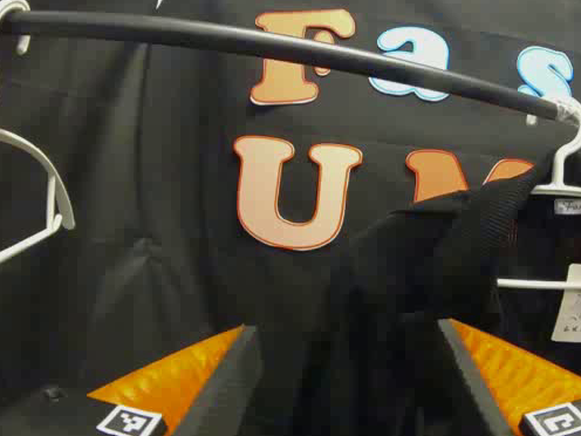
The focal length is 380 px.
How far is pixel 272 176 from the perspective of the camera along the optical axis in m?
1.02

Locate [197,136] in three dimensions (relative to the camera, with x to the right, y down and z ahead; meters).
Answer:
(-0.289, -0.271, 1.092)

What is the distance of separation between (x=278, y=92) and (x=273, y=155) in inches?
8.13

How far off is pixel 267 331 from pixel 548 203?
3.107ft

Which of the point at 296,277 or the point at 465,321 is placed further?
the point at 296,277

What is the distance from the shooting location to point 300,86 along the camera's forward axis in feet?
3.25

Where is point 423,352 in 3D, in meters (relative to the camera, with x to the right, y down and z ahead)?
(0.109, 0.138, 0.295)

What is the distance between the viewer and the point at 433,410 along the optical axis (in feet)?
0.95

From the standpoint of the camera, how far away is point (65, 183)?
74.0 centimetres

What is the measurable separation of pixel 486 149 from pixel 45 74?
1.12 m

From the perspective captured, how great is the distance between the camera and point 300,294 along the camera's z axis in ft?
3.43

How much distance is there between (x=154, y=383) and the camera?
0.10m

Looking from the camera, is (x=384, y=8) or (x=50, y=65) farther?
(x=384, y=8)

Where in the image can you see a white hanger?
(579,144)

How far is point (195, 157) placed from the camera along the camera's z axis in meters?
1.10

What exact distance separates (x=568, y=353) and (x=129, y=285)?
3.266 ft

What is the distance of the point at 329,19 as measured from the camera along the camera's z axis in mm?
986

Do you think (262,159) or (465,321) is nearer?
(465,321)
